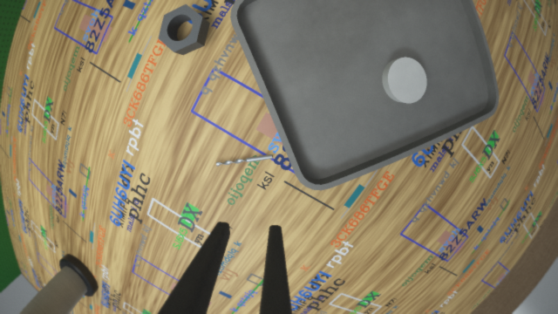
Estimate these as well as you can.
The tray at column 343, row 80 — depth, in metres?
0.191m
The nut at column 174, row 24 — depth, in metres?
0.174m
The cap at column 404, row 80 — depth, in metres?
0.176m
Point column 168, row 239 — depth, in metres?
0.247m
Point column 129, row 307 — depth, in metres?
0.300m
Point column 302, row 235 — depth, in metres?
0.237m
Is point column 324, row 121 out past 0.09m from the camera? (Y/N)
Y
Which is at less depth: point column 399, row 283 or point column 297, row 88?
Point column 297, row 88
